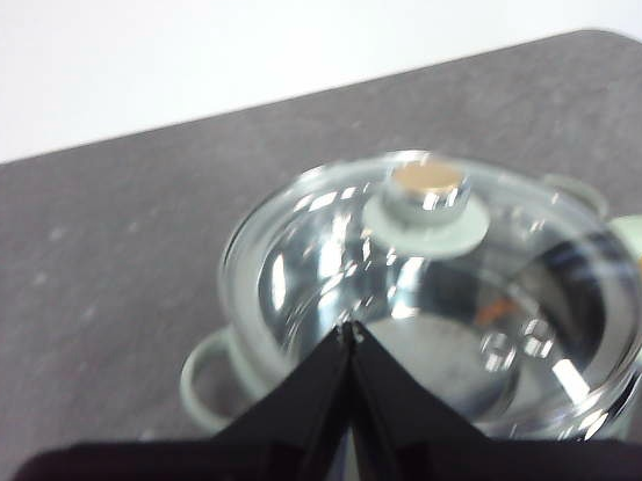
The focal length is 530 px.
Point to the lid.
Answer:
(433, 268)

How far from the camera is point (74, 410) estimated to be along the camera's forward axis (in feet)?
1.368

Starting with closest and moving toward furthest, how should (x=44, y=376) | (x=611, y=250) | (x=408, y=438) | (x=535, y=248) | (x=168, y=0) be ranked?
(x=408, y=438) → (x=611, y=250) → (x=535, y=248) → (x=44, y=376) → (x=168, y=0)

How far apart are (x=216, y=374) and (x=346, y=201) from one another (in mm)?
177

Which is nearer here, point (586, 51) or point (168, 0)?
point (168, 0)

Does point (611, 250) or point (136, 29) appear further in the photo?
point (136, 29)

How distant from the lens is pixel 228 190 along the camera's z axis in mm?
635

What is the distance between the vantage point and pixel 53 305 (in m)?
0.508

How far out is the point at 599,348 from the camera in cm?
25.6

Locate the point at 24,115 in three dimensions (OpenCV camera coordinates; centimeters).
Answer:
(-37.3, -15.9, 68.7)

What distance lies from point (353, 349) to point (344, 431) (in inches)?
0.74

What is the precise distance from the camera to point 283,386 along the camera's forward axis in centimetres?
9.7

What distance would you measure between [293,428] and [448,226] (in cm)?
19.9

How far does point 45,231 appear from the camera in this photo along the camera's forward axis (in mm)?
598

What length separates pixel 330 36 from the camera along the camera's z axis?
0.790m

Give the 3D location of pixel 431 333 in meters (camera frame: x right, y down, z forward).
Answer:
(0.075, 0.063, 0.354)

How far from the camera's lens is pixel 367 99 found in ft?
2.631

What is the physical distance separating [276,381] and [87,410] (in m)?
0.231
